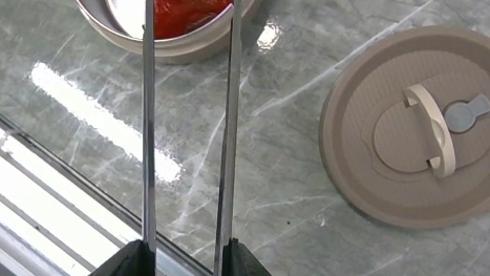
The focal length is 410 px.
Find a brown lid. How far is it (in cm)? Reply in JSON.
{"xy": [447, 171], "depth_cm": 21.6}
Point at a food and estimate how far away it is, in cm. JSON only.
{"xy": [190, 4], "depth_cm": 23.8}
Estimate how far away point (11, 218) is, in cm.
30.9
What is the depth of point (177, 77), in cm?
27.3
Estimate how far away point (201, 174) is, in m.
0.280
